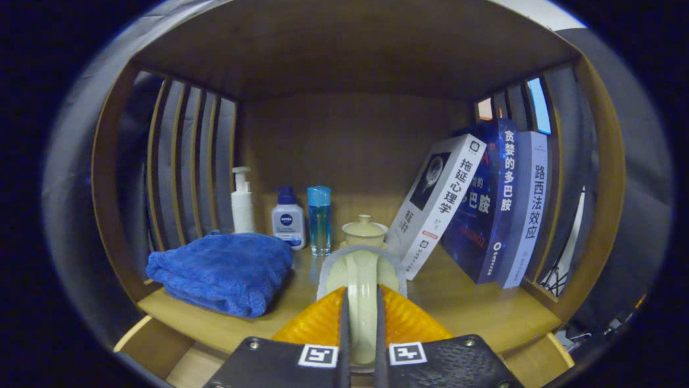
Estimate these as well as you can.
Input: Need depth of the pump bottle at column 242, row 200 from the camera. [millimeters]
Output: 387 millimeters
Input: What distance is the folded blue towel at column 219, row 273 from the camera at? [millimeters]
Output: 194 millimeters
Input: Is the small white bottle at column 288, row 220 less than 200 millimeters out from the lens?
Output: No
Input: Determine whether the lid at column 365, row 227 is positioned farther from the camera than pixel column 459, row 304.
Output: Yes
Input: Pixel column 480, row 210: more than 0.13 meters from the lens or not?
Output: Yes
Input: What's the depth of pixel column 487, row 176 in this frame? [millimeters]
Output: 251 millimeters
